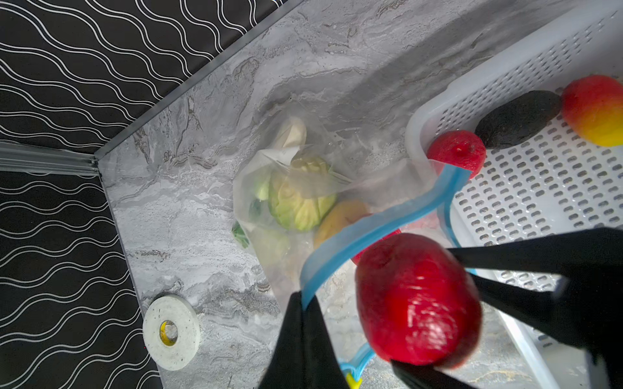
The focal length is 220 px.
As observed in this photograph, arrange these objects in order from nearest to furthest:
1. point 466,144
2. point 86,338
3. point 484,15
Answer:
1. point 466,144
2. point 484,15
3. point 86,338

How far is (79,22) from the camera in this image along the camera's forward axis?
0.304m

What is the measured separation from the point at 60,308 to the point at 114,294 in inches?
3.25

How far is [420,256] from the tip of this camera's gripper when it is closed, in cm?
5.7

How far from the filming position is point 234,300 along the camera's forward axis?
0.377 m

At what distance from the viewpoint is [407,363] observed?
0.317 feet

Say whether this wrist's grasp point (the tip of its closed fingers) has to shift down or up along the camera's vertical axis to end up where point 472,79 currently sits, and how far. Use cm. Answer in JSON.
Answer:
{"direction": "up", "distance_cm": 14.2}

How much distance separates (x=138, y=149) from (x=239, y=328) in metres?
0.384

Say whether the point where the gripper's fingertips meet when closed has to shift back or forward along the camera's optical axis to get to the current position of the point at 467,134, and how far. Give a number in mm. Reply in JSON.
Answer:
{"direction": "forward", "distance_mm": 160}

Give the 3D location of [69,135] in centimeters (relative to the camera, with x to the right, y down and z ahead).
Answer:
(-48.4, -8.9, 44.5)

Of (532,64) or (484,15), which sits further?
(484,15)

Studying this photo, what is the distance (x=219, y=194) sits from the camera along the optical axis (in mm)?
395

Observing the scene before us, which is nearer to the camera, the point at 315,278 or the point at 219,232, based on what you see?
the point at 315,278

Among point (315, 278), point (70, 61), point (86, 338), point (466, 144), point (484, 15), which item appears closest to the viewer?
point (315, 278)

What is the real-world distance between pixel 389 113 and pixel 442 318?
28.9 cm

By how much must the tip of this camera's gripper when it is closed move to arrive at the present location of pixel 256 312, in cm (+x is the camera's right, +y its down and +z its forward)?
(-8.2, 15.4, 27.1)

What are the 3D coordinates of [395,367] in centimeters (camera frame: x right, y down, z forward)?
(4.1, 8.0, 10.0)

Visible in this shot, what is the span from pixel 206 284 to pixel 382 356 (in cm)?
37.4

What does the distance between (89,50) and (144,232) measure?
0.986ft

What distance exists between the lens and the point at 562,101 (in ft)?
0.834

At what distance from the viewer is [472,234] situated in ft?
0.944

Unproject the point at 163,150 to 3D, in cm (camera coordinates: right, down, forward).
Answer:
(-28.3, -5.7, 43.3)

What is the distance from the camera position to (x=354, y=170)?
1.103 feet

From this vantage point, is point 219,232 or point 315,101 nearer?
point 315,101

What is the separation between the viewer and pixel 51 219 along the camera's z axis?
42.5 cm

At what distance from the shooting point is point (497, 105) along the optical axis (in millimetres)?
272

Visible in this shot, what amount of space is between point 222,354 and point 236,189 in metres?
0.269
